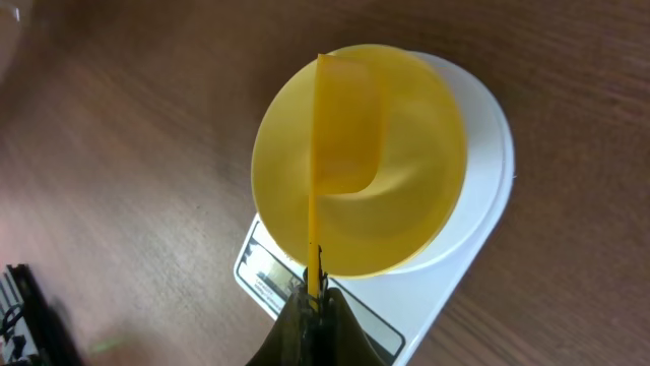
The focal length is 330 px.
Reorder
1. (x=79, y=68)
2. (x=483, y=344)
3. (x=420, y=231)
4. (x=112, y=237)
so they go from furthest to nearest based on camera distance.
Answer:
(x=79, y=68) → (x=112, y=237) → (x=483, y=344) → (x=420, y=231)

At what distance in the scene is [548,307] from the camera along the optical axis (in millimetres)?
186

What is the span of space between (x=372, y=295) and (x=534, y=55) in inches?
7.28

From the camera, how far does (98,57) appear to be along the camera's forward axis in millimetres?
484

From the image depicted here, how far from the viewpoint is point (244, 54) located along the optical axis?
1.098 feet

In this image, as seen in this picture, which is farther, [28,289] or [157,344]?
[28,289]

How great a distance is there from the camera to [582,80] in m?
0.193

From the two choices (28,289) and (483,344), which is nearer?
(483,344)

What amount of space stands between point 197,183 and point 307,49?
0.174 m

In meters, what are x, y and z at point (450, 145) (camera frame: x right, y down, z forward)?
(0.060, -0.017, 0.154)

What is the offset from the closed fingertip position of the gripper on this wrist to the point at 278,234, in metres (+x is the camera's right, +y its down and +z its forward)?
(-0.024, -0.006, 0.091)

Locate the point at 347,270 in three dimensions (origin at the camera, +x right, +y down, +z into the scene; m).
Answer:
(0.013, 0.044, 0.164)

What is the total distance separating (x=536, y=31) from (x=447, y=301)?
0.598ft

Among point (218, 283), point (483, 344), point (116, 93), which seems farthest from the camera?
point (116, 93)

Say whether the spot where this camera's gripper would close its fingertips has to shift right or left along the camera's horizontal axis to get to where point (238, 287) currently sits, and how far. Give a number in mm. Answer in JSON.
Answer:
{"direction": "left", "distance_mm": 76}

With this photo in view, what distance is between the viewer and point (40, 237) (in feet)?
1.638

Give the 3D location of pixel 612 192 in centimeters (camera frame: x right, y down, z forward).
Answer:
(16.0, 0.5, 18.0)

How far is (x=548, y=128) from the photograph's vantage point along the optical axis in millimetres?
198

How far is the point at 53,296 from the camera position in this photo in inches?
18.03

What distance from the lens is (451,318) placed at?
210 mm

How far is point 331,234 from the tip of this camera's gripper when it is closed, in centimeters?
10.3

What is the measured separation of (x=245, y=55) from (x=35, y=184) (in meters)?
0.455

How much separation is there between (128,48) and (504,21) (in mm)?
454

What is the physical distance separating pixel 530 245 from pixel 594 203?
4.0 centimetres

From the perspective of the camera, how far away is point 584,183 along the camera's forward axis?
0.611ft

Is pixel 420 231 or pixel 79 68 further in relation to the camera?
pixel 79 68

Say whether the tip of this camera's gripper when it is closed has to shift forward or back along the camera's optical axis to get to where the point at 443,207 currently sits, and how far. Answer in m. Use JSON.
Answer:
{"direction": "forward", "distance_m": 0.052}
